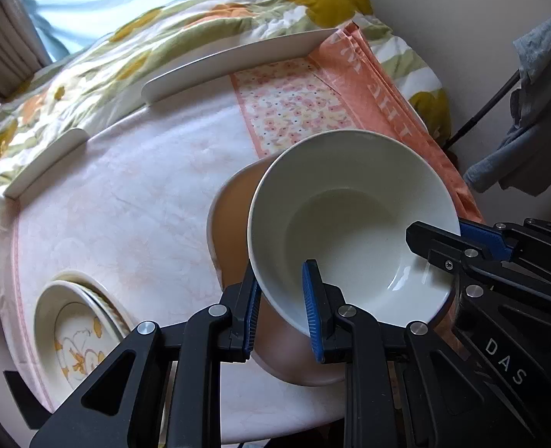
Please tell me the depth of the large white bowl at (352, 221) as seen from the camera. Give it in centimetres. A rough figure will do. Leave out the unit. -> 15
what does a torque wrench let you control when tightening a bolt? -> how much torque is applied
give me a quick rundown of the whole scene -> A black gripper is at a small table laid with a pale cloth, with a white bowl tilted at its fingers above a pinkish-tan dish. More dishes with an orange floral pattern are stacked at the lower left. Leafy patterned fabric runs along the far side of the table.
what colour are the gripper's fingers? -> black
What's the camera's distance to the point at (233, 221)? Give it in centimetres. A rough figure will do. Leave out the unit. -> 14
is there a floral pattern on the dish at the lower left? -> yes, there is
